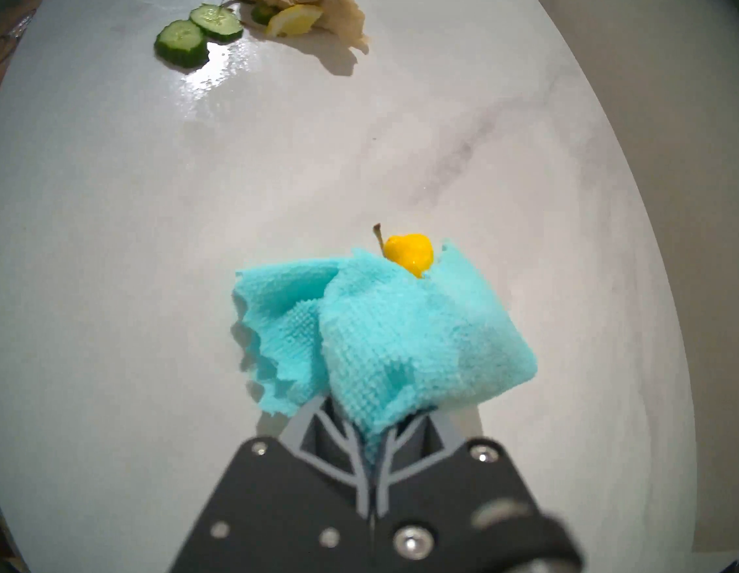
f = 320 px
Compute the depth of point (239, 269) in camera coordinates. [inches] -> 5.2 in
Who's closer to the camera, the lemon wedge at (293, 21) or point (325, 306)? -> point (325, 306)
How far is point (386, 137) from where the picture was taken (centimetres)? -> 19.7 cm
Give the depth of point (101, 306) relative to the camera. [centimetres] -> 10.2 cm
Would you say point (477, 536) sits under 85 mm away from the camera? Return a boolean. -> true
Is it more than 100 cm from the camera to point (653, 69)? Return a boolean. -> false
